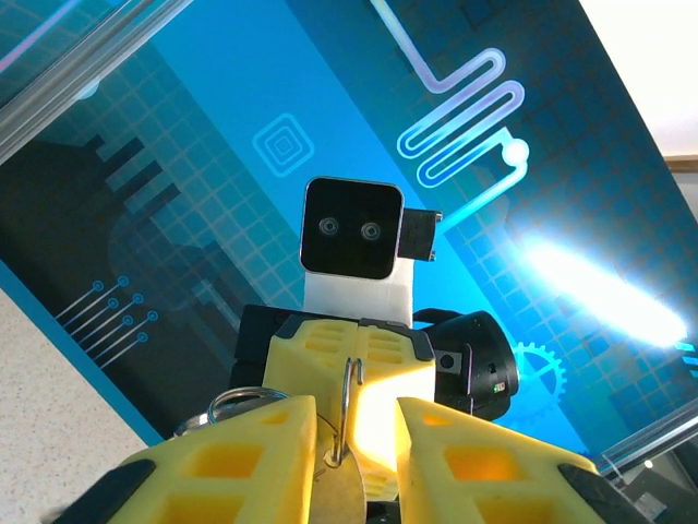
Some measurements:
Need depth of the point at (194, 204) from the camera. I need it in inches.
approximately 26 in
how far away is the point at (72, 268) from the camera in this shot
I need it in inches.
approximately 27 in
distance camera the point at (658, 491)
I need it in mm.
approximately 744 mm
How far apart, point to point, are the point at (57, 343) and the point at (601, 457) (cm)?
approximately 95 cm
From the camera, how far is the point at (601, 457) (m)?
approximately 0.75 m
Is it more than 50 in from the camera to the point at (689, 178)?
yes
